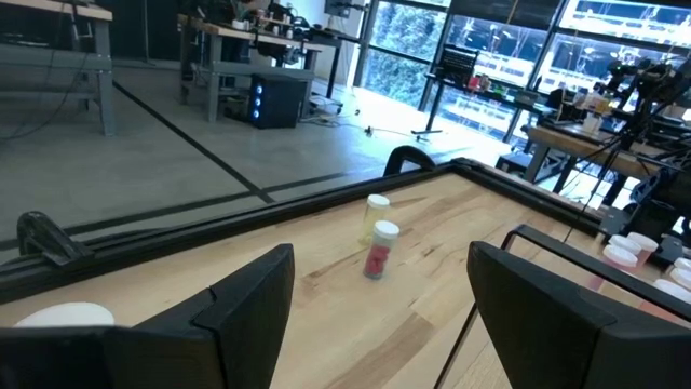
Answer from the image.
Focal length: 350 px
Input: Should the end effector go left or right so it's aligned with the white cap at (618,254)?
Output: right
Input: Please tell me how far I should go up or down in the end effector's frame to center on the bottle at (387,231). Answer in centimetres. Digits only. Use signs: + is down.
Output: 10.4
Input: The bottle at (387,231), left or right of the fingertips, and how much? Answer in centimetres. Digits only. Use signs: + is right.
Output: 2.9
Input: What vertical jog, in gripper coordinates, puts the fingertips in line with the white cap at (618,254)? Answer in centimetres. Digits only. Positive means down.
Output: 12.5
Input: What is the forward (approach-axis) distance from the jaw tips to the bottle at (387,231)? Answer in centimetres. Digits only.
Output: 23.7
